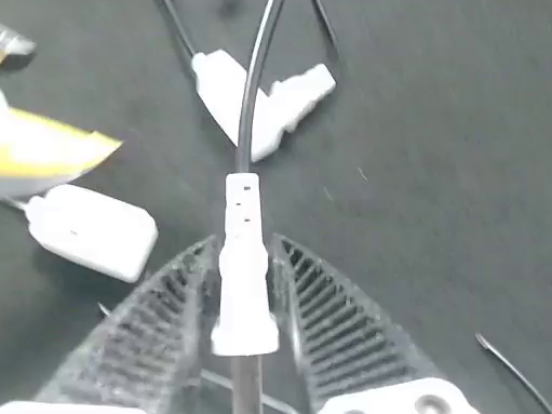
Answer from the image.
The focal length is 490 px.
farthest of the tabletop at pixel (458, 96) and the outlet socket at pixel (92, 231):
the tabletop
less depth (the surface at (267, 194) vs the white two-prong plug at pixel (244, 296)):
the white two-prong plug at pixel (244, 296)
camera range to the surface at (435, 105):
311 mm
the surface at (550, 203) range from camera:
298 mm
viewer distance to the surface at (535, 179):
303 mm
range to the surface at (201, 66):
275 mm
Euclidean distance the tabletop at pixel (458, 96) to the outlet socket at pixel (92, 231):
237 mm
